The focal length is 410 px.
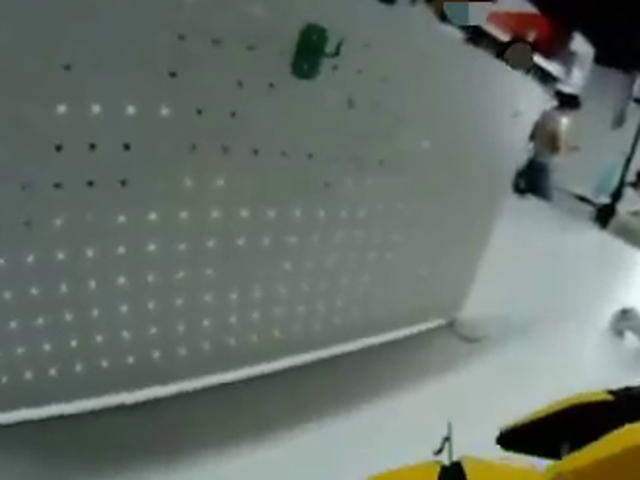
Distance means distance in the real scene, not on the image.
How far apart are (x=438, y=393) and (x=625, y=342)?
1.608 ft

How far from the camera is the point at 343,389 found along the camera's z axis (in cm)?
42.5

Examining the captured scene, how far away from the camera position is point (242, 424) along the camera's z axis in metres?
0.355

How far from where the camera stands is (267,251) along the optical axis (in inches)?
14.58

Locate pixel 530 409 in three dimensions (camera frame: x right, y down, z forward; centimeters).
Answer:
(24.8, 21.0, 42.8)

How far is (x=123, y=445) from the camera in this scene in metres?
0.300

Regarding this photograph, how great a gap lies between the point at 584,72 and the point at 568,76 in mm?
375

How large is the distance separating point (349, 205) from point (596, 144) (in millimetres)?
5217

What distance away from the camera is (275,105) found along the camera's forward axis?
31.1cm

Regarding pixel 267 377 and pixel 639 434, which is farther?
pixel 267 377

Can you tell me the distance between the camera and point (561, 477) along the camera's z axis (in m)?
0.077

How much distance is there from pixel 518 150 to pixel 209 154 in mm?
405

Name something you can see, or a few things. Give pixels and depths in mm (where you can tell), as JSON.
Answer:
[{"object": "white perforated mounting plate", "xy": [187, 162], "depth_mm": 296}, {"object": "table", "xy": [302, 434], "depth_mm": 358}, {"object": "hook assembly", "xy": [444, 444]}]

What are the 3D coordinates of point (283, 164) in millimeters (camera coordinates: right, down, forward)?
(-32, -62, 339)

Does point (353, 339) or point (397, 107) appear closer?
point (397, 107)

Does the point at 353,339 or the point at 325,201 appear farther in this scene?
the point at 353,339

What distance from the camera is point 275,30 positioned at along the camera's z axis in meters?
0.281

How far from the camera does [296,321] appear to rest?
1.402 feet
